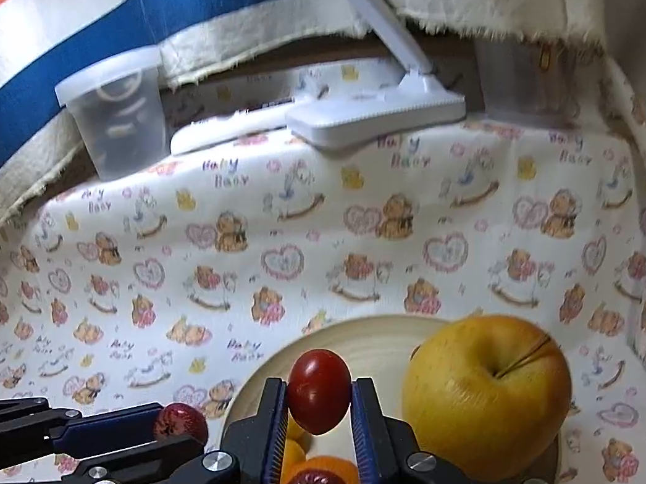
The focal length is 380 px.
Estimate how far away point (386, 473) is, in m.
0.077
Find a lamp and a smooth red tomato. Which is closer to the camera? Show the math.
Lamp: pixel (419, 101), depth ≈ 24.4 cm
Smooth red tomato: pixel (320, 377), depth ≈ 11.9 cm
Compare the depths: 11.9 < 24.4
Answer: smooth red tomato
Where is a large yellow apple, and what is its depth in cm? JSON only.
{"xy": [488, 413], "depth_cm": 14.2}
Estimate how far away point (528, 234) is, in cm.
25.6
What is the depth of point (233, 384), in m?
0.276
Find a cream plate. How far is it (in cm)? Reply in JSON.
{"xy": [375, 347], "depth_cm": 27.3}
